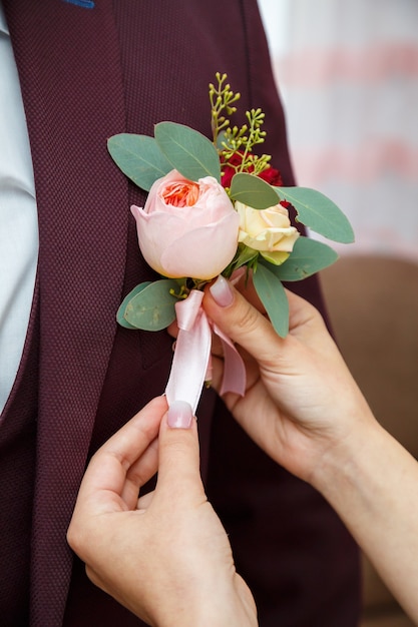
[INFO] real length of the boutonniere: 17cm
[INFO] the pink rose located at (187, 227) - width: 5cm
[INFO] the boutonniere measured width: 11cm
